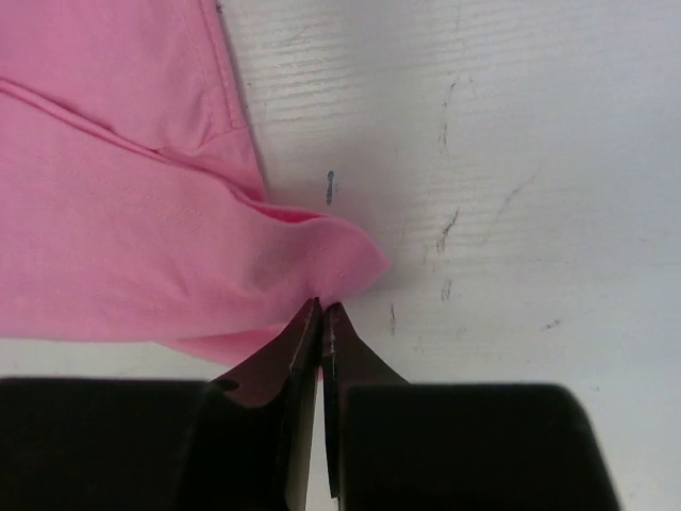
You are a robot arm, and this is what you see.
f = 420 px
* **range the surface at (x=348, y=30) to the surface at (x=585, y=209):** 3.9 inches
* **camera-nearest of the surface at (x=230, y=45) and the surface at (x=620, y=398):** the surface at (x=230, y=45)
* **the surface at (x=540, y=245) camera range:** 6.0 inches
* **d(the surface at (x=540, y=245), the surface at (x=230, y=45)):** 5.0 inches
* **the surface at (x=543, y=172) depth:** 5.5 inches
